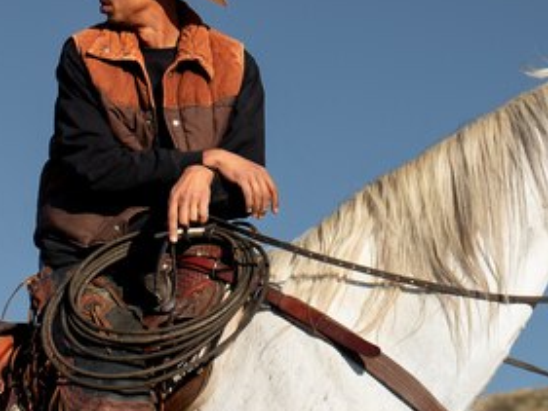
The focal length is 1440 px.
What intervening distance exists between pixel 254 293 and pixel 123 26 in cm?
134

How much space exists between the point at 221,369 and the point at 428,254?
0.94 meters

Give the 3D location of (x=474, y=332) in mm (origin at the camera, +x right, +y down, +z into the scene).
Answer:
(789, 497, 5693)

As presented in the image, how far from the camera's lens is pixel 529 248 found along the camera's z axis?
19.2ft

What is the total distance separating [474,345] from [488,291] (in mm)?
222

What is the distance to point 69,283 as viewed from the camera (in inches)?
221

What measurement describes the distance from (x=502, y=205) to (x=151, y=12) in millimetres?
1690

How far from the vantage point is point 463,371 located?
18.5 ft

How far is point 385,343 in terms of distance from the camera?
5.58m

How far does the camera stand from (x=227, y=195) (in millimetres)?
5736

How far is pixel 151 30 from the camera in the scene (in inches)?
240

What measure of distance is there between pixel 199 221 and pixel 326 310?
0.62m

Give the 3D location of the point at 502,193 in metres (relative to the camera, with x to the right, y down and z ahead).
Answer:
(0.91, -0.05, 5.75)

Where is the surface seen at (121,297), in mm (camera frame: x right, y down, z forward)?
(-602, 362, 5704)

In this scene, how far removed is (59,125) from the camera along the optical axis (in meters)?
5.86

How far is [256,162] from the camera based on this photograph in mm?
6040

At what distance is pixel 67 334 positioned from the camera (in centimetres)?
555

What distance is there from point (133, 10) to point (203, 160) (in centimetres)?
86
